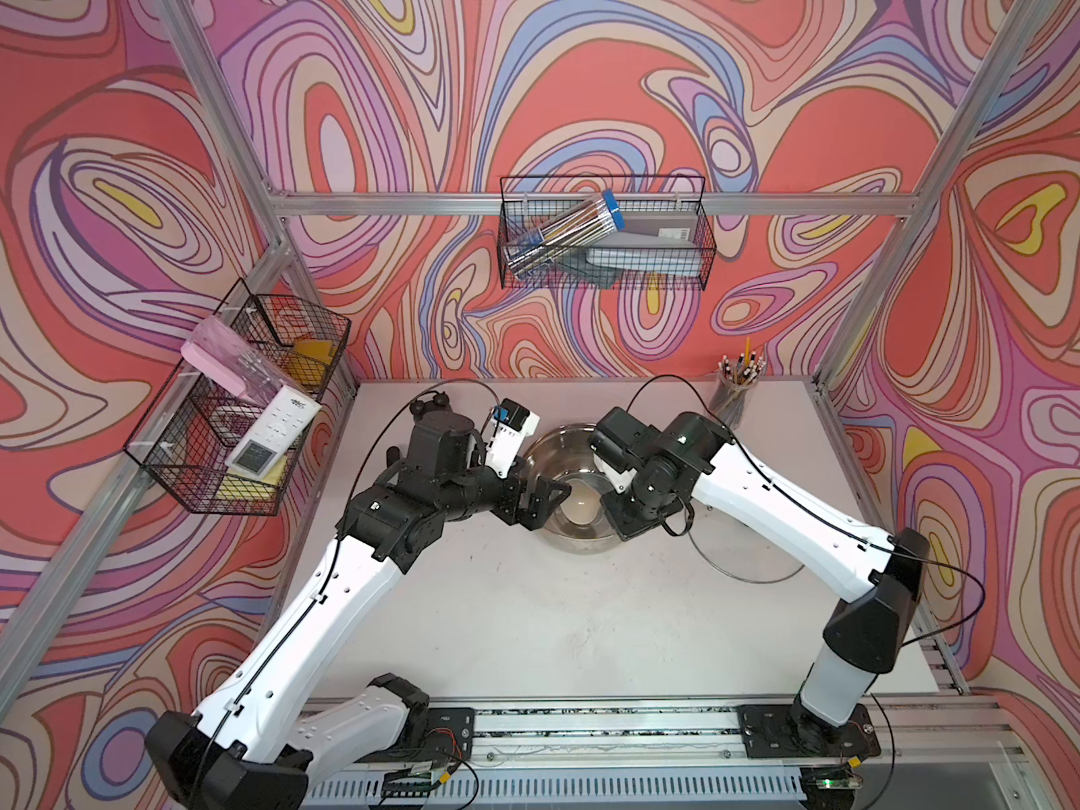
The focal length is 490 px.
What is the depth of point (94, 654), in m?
0.59
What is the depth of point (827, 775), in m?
0.72
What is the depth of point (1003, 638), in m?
0.76
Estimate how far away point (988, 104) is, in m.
0.78
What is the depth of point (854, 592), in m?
0.45
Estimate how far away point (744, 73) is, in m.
0.79
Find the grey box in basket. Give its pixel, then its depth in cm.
(650, 242), 89.4 cm
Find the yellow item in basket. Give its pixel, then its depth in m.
(310, 359), 0.789 m
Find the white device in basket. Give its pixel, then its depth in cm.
(268, 442), 70.4 cm
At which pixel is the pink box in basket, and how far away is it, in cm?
(230, 358), 72.0 cm
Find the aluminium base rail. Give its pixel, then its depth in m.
(714, 754), 0.745 m
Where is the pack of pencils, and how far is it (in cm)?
(581, 226), 79.8 cm
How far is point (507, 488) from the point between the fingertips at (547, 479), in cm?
10.4
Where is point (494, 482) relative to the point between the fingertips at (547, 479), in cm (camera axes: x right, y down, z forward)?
-6.2, -0.7, -9.6
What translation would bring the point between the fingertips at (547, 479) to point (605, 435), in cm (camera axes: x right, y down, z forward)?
7.3, -6.4, -10.3
